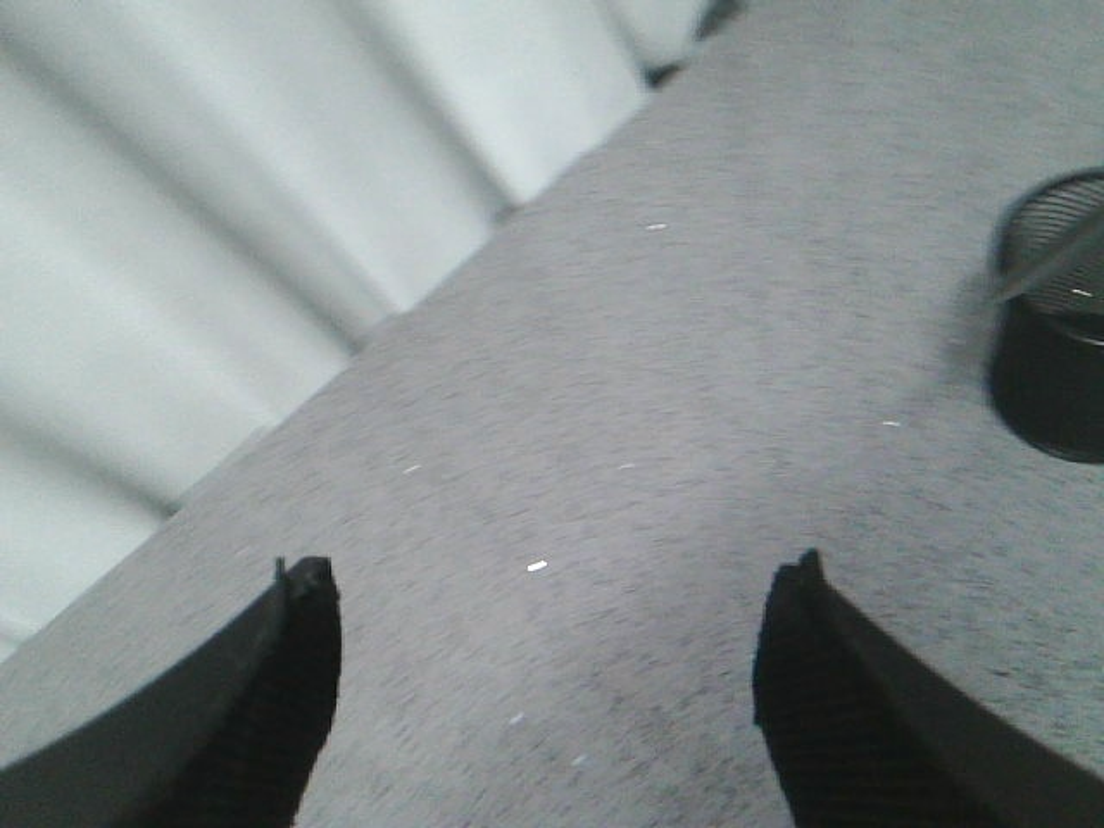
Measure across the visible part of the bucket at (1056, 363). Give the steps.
Actual size ≈ 12.2 cm
Edges: (1045, 181), (1045, 452)
Size in pixels = 452 - 181 = 271 px
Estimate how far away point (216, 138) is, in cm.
43.3
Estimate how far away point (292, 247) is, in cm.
50.3
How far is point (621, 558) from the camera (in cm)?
42.7
